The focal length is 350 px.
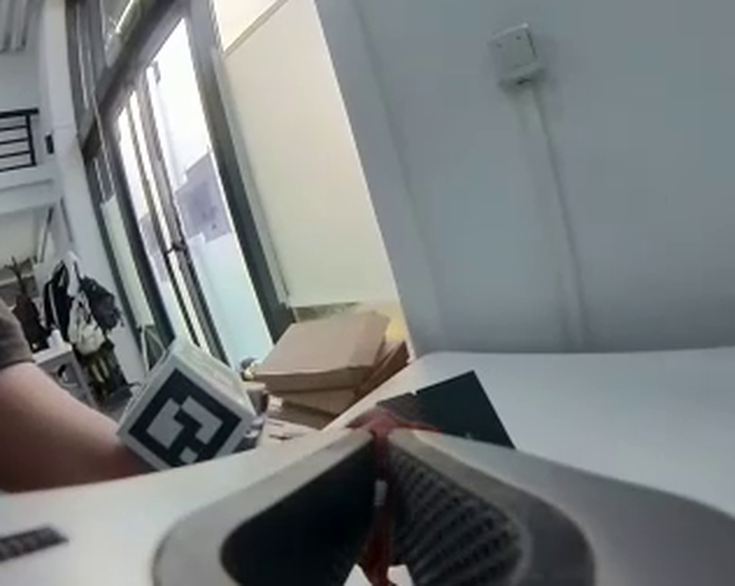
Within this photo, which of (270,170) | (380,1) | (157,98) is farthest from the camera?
(157,98)

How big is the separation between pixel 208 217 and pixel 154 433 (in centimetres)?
174.9

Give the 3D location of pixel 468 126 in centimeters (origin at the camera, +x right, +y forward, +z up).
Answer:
(18.7, 58.6, 30.4)

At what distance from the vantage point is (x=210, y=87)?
135.5cm

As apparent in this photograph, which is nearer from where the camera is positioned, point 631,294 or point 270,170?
point 631,294

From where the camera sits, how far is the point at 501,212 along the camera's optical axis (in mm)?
610

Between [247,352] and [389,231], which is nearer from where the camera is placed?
[389,231]

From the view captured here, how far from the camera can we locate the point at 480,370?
59.0cm

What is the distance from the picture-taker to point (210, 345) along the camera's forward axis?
7.002 ft

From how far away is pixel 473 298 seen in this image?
70.2 centimetres

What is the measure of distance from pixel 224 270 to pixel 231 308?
0.218 metres

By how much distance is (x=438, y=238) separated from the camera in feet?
2.298

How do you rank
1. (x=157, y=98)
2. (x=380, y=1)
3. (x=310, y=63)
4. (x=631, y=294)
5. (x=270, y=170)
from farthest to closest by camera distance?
(x=157, y=98) → (x=270, y=170) → (x=310, y=63) → (x=380, y=1) → (x=631, y=294)

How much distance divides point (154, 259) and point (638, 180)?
9.031 feet

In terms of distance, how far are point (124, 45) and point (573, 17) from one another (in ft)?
8.075

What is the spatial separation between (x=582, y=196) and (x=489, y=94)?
24.2 centimetres

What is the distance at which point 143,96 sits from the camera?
1.758m

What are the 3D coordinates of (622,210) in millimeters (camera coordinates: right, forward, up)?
(416, 487, 127)

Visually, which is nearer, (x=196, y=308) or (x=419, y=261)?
(x=419, y=261)

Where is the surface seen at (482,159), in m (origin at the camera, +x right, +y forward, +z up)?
(0.212, 0.594, 0.242)

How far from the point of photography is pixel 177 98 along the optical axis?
1596 millimetres

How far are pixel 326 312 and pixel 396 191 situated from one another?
833mm

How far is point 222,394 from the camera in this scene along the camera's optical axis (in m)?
0.197
